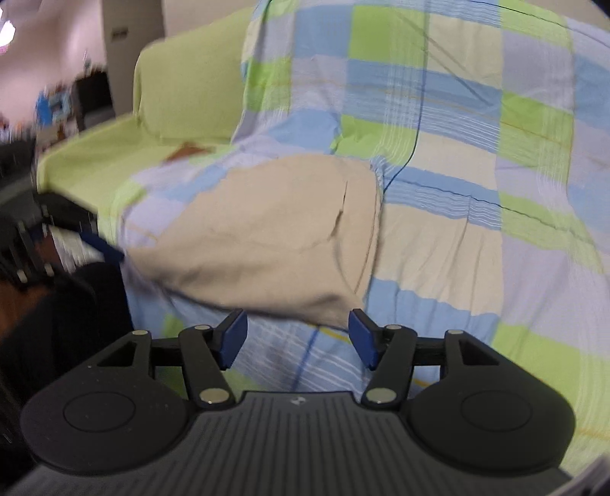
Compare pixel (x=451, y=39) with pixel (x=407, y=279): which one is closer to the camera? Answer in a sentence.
In this photo, of pixel (x=451, y=39) and pixel (x=407, y=279), the one closer to the camera is pixel (x=407, y=279).
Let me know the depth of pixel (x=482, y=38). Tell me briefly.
Pixel (x=482, y=38) appears at a camera distance of 363 mm.
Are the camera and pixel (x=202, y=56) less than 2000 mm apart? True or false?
true
